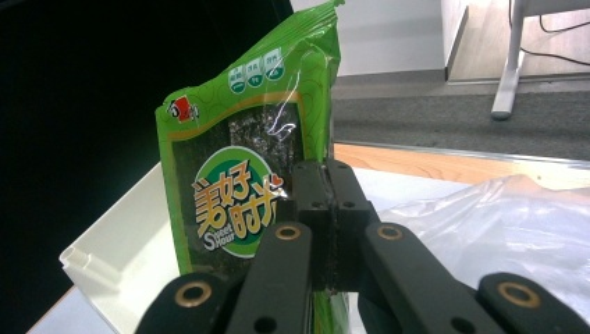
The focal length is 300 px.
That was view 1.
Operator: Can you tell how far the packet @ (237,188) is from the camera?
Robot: roughly 0.149 metres
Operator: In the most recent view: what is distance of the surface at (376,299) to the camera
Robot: roughly 0.067 metres
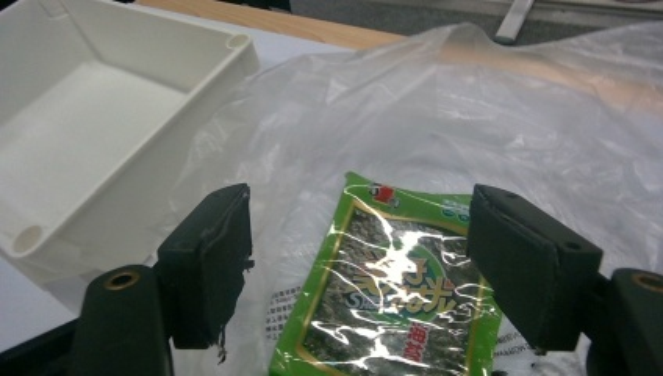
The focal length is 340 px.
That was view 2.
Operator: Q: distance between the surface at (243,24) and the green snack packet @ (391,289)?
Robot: roughly 0.393 metres
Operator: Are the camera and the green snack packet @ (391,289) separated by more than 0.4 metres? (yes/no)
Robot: no
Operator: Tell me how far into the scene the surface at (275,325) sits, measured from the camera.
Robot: roughly 0.194 metres
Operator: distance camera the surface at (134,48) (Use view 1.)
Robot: roughly 1.120 metres
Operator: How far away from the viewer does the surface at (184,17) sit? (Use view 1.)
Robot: roughly 1.260 metres
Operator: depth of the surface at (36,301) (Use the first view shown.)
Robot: roughly 0.989 metres
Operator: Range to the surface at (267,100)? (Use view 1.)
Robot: roughly 0.135 metres
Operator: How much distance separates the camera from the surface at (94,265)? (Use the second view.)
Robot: roughly 0.207 metres
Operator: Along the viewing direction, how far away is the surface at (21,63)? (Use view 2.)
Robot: roughly 0.356 metres
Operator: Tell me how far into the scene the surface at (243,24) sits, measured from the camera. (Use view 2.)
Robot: roughly 0.437 metres
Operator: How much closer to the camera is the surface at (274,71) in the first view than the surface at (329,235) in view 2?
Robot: 0.075 metres
